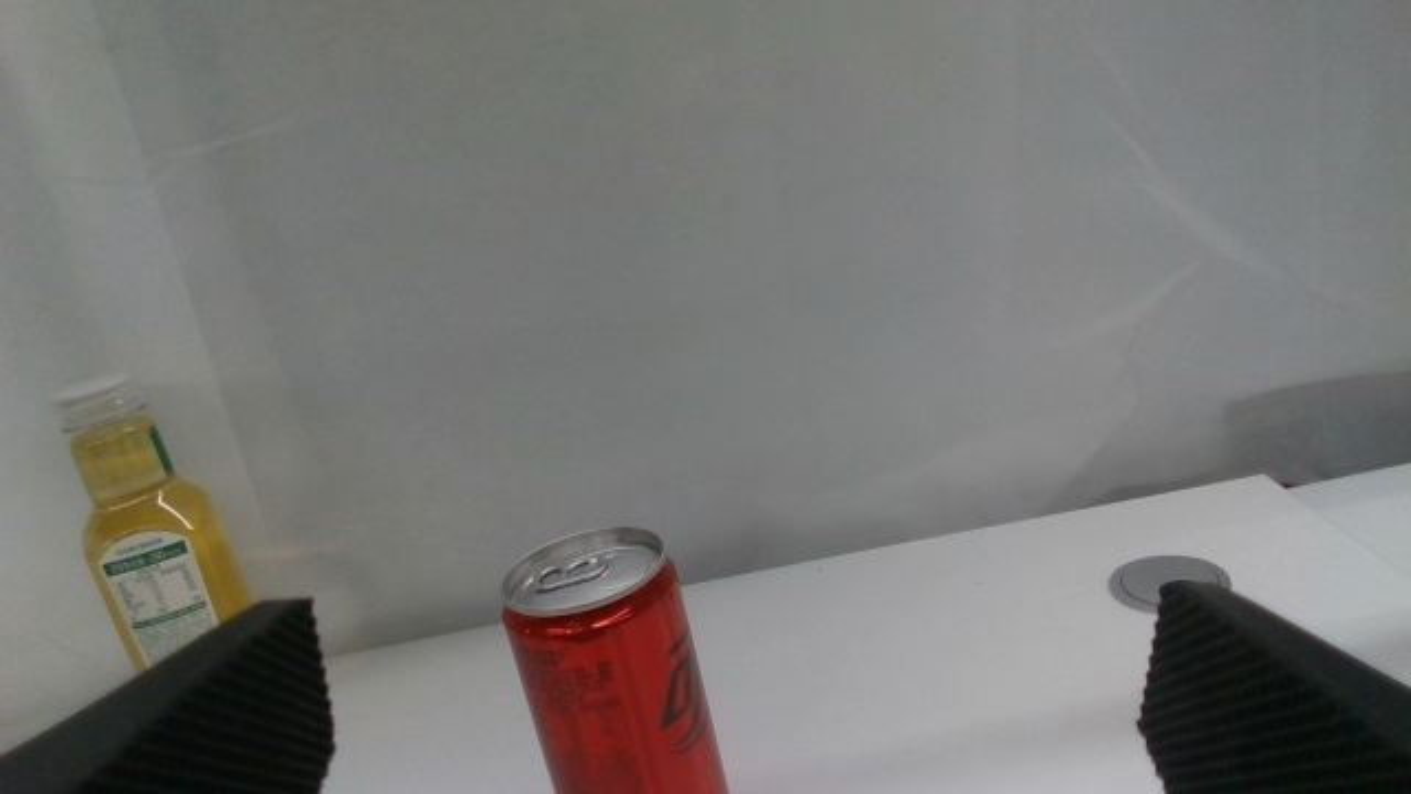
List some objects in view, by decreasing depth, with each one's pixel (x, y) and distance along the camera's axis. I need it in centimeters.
1. yellow juice bottle: [157, 550]; 53.6 cm
2. gray round disc: [1136, 583]; 51.9 cm
3. red soda can: [598, 631]; 29.3 cm

